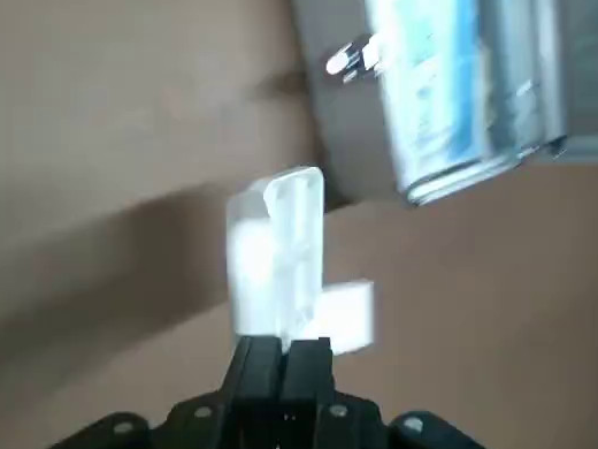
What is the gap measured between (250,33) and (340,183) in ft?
0.528

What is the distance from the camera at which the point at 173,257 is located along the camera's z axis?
0.397 meters

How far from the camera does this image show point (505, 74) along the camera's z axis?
406mm

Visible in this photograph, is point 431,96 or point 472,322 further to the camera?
point 472,322

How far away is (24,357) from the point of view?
1.154 ft

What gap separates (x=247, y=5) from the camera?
0.400 metres

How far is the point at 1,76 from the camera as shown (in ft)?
1.055

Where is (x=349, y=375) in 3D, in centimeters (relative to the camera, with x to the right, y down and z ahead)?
(5.7, 17.3, 50.6)

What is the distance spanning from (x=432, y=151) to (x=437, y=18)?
0.116 metres

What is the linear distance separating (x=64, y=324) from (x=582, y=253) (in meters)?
0.740

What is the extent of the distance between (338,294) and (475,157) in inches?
7.61

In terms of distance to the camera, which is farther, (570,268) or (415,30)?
(570,268)

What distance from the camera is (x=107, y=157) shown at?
36.1 cm

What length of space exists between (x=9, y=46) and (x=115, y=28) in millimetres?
75

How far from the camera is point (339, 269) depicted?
0.483 m

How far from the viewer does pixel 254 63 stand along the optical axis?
1.344 ft

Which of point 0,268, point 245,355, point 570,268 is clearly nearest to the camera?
point 245,355

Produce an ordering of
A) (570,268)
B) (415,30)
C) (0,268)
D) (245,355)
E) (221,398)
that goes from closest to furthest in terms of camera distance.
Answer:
(221,398) → (245,355) → (0,268) → (415,30) → (570,268)

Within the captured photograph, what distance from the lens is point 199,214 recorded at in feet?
1.323

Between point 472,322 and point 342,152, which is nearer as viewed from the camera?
point 342,152

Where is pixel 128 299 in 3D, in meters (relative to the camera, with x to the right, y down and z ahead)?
(-0.145, 0.064, 0.383)

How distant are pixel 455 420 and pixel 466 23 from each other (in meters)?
0.503

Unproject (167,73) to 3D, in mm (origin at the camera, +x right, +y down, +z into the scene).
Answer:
(-110, -127, 374)
